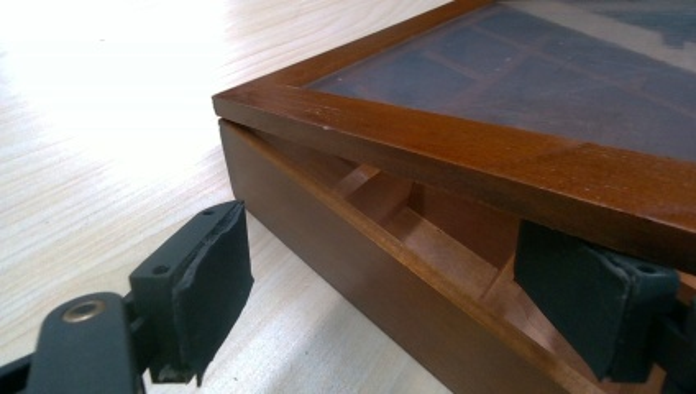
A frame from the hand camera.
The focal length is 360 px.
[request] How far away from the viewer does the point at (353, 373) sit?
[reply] That's 0.143 m.
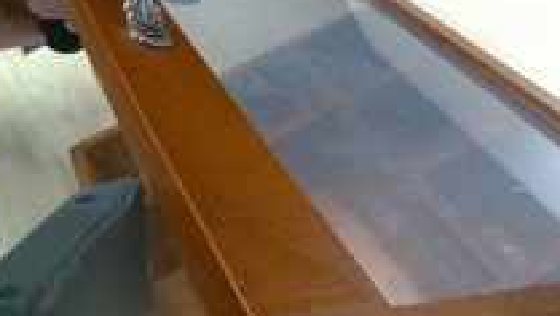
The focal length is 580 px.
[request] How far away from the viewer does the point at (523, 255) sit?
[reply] That's 0.161 m.
